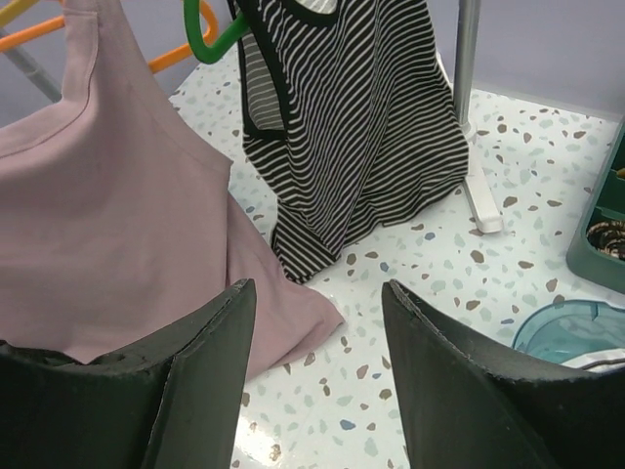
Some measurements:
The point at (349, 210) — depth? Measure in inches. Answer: 20.1
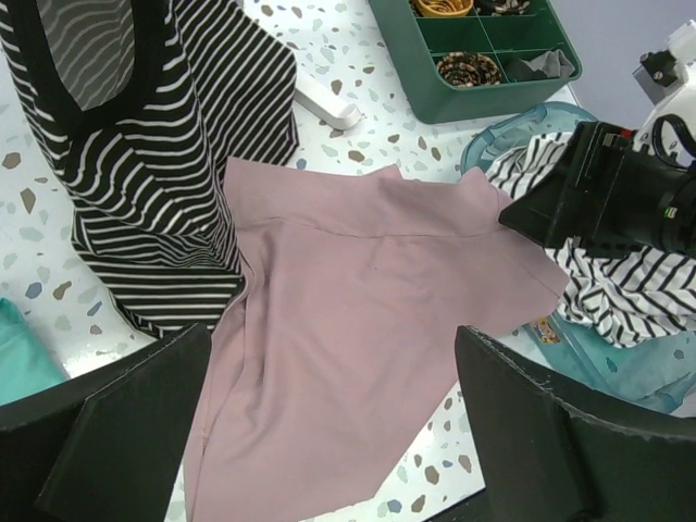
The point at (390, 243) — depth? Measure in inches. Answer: 19.8
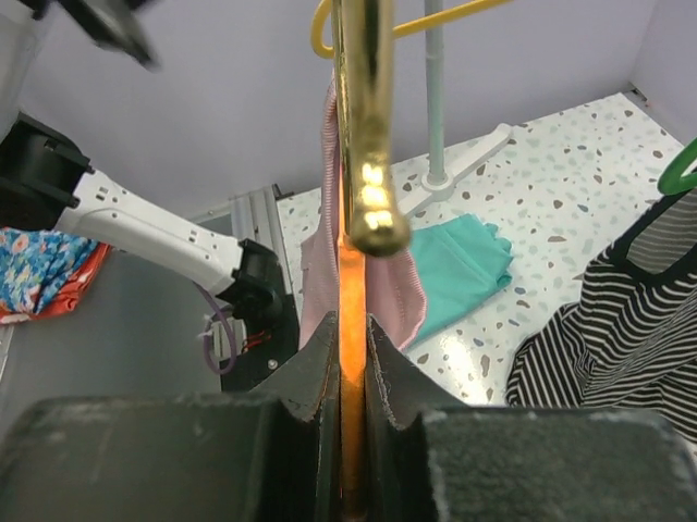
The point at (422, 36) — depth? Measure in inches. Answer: 26.7
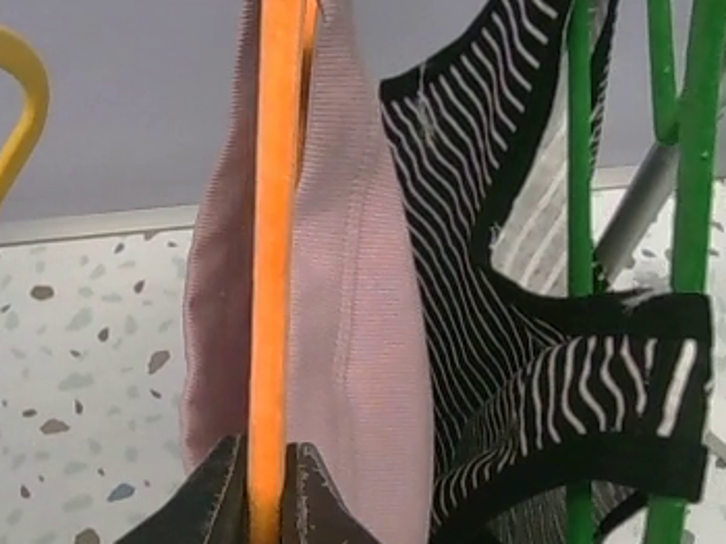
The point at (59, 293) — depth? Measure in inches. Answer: 24.9
